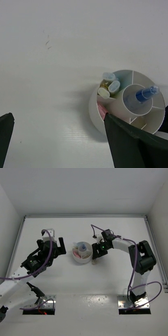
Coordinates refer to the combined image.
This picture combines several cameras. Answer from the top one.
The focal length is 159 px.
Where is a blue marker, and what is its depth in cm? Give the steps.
Location: (146, 93)
Edge pixels: (136, 98), (158, 87)
Apparent size = √((158 - 136)² + (98 - 87)²) = 25 px
Actual size ≈ 4.3 cm
Distance from the camera = focal length · actual size / apparent size = 159 · 4.3 / 25 = 27.3 cm
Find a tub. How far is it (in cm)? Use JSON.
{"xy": [95, 111], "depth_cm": 33.9}
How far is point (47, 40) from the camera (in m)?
0.452
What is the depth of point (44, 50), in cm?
44.2
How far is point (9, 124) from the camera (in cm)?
13.9
